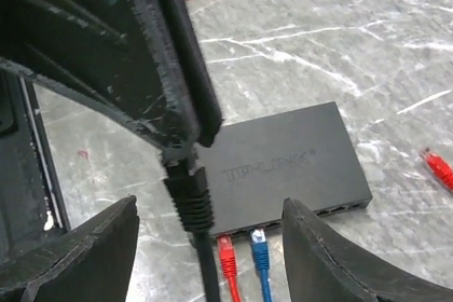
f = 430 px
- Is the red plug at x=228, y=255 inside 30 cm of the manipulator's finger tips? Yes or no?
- yes
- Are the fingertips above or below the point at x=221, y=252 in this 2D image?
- above
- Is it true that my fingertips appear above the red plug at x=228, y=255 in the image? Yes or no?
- yes
